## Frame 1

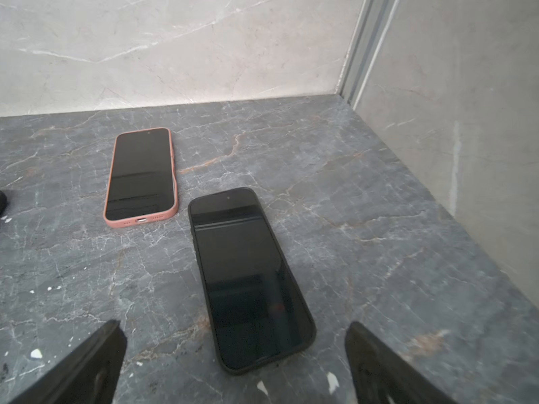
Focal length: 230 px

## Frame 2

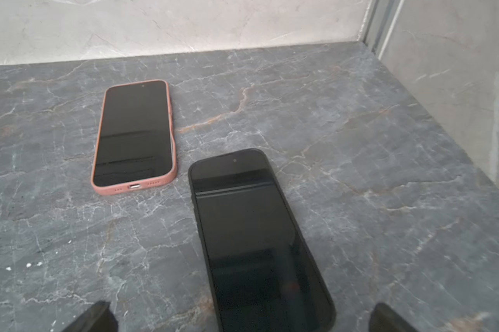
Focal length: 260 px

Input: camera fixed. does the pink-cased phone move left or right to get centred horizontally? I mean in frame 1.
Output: Right
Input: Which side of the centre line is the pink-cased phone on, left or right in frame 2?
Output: Left
